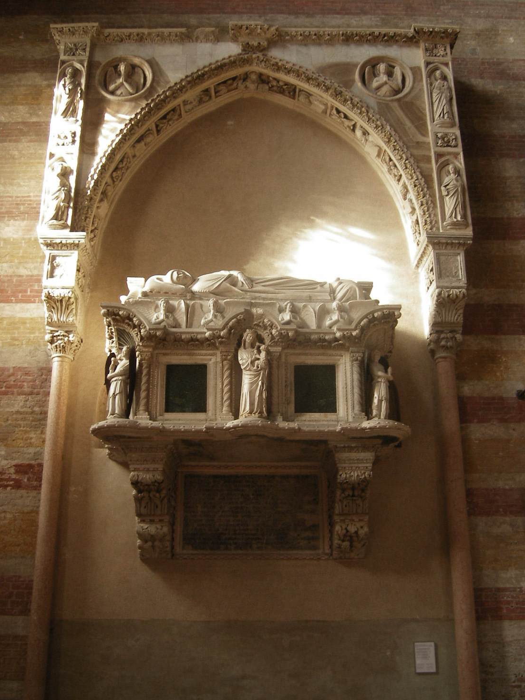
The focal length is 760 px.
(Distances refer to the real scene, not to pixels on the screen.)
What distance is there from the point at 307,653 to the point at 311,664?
0.33 feet

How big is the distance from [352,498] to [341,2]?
612 centimetres

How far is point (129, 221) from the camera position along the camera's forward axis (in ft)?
27.9

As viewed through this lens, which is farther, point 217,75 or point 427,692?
point 217,75

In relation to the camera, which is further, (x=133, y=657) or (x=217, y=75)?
(x=217, y=75)

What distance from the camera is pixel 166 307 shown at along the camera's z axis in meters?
7.11

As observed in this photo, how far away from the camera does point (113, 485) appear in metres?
7.46

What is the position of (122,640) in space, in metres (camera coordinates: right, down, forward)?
(-1.28, 2.65, 6.98)

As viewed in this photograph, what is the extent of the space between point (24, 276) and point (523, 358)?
532 centimetres

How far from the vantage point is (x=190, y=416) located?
6833 mm

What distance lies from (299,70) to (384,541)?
531 centimetres

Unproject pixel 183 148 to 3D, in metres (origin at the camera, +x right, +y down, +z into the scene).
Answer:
(-0.92, -2.37, 8.91)

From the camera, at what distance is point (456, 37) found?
8.72 m

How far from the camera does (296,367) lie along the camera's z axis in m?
7.04

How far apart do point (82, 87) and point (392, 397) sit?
4871 millimetres

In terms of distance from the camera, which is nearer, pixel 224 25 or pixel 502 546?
pixel 502 546

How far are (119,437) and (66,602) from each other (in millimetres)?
1696

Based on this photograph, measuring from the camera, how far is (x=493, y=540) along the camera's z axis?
23.8ft

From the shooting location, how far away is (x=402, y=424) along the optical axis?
6850 mm

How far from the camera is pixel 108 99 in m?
8.58

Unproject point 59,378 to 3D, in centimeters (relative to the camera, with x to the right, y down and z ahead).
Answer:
(-201, 28, 757)
